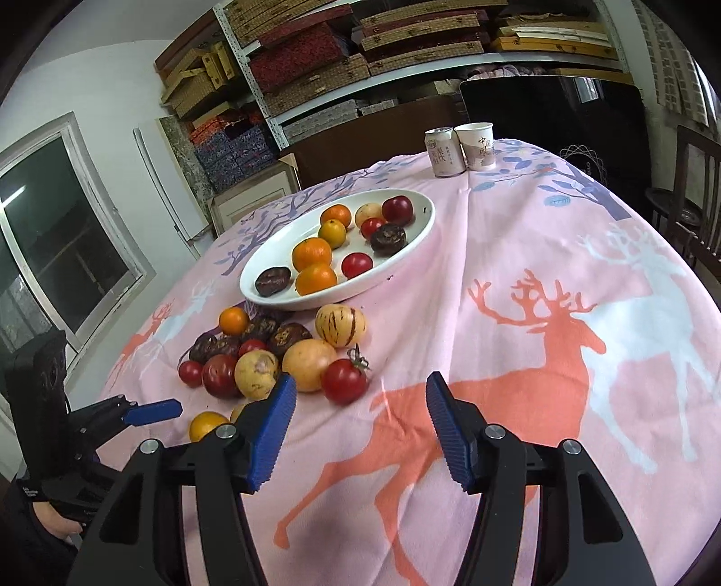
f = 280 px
Prompt: how far behind point column 522, row 424, depth-wise, is point column 159, row 278 in metres? Leave out the unit.
Response: 1.08

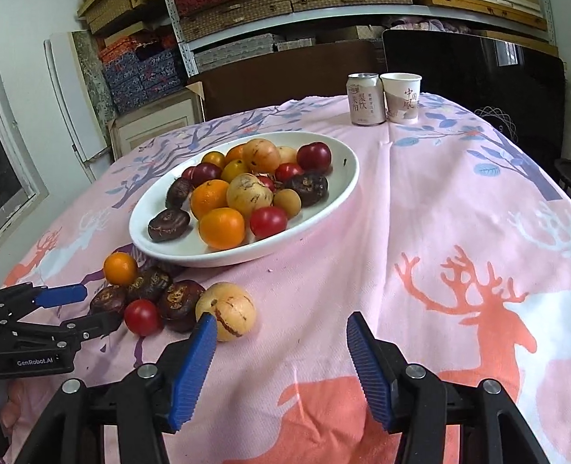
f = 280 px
Prompt: how far behind point column 205, row 448, depth-wise, is point column 293, row 341 in metres? Leave out the unit.
Response: 0.05

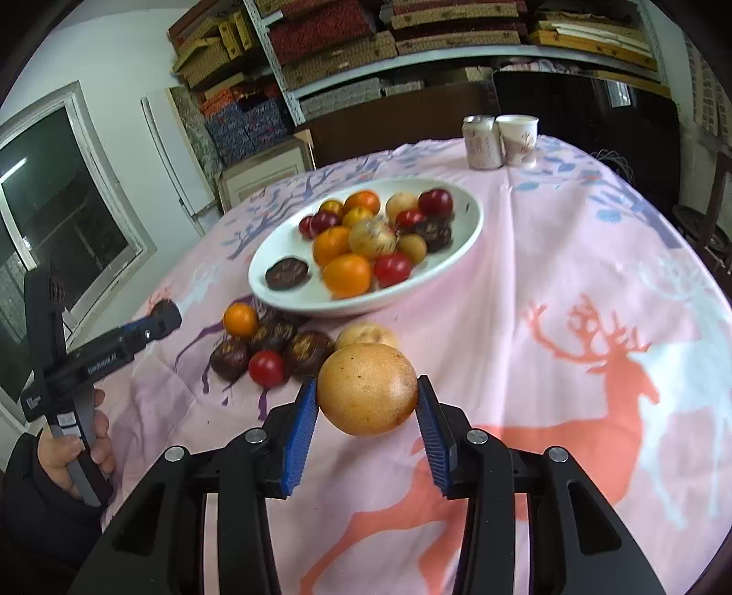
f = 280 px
Prompt: how far behind point column 511, row 340, depth-wise, is point column 486, row 183 in metres? Leave out the unit.
Response: 0.19

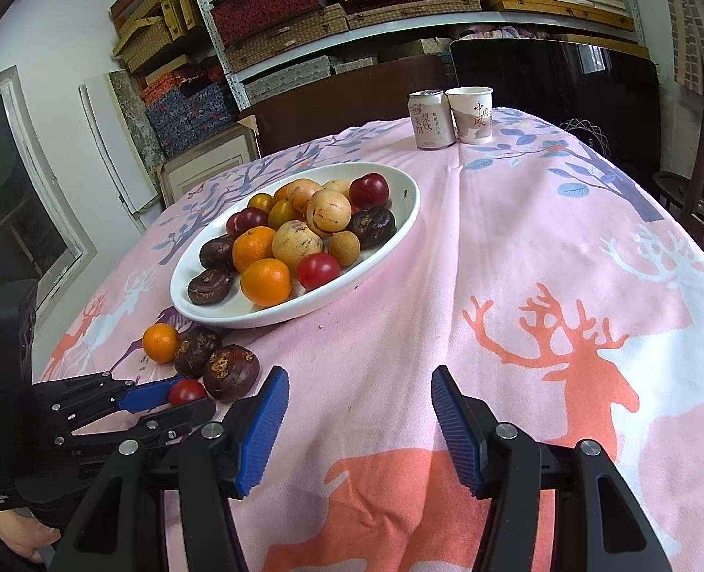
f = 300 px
Prompt: how far behind point column 373, row 523, depth-wise, is point column 225, row 135 in metres? Leave out the unit.
Response: 1.09

